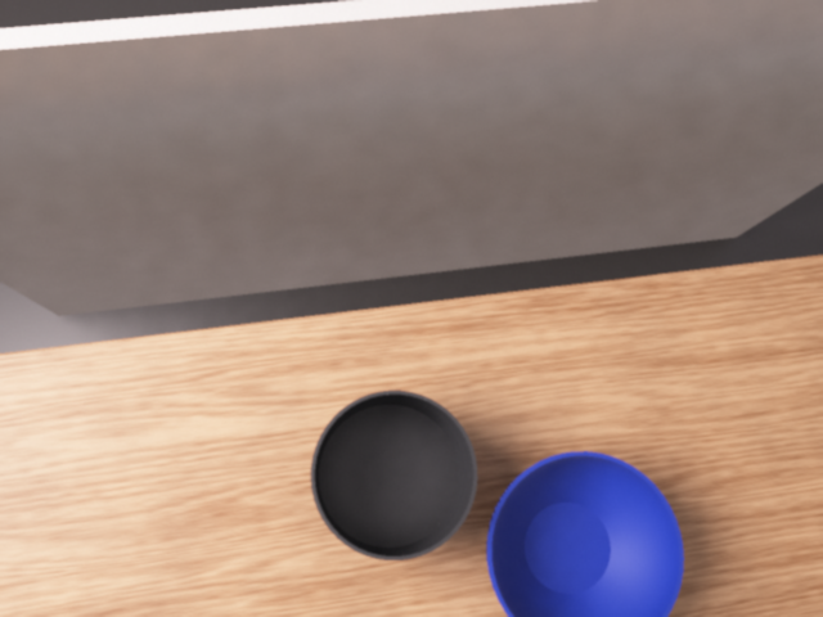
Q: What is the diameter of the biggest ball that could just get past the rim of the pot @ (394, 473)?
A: 5.5 in
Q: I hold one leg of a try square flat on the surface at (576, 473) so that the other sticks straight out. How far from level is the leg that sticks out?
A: 39°
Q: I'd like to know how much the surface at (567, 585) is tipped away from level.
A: 0°
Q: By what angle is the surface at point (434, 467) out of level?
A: 0°
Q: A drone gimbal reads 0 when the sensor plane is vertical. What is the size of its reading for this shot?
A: 77°
